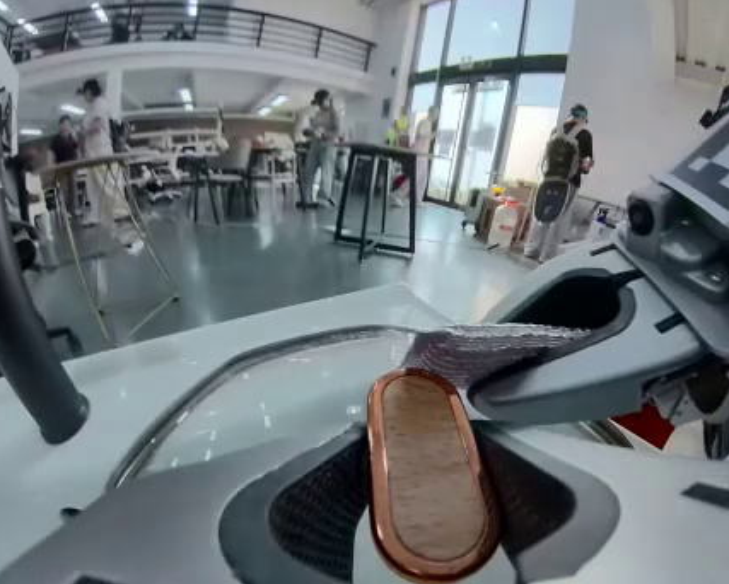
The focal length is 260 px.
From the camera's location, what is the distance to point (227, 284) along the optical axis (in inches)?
52.24

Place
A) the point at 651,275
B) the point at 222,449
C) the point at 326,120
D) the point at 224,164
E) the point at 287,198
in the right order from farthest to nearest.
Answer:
1. the point at 287,198
2. the point at 326,120
3. the point at 224,164
4. the point at 222,449
5. the point at 651,275

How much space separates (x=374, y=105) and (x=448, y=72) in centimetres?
181.3

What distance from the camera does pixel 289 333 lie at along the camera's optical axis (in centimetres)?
22.2

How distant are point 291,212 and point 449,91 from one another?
3.63m

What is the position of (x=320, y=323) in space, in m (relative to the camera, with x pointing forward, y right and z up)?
(0.237, -0.041, -0.029)

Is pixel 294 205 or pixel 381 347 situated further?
pixel 294 205

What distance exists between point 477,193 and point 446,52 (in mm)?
3327

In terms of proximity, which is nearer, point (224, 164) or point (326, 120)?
point (224, 164)

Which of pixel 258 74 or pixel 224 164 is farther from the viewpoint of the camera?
pixel 258 74

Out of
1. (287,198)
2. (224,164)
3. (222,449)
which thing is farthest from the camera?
(287,198)

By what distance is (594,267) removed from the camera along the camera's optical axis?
102 millimetres

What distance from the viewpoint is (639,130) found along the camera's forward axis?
4.831 feet

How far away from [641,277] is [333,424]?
0.641 feet

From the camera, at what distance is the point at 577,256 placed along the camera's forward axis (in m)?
0.12

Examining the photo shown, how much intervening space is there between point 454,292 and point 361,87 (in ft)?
18.82

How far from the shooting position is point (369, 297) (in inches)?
11.18

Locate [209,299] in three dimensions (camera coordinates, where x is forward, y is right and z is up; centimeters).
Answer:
(117.8, -73.8, -3.6)

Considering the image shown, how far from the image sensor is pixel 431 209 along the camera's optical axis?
13.032 ft

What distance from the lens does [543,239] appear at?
7.063 ft

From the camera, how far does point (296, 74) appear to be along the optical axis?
13.906ft

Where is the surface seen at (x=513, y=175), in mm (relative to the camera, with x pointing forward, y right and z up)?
(3183, 2132, 1771)

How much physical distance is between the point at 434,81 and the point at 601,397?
567.9 cm
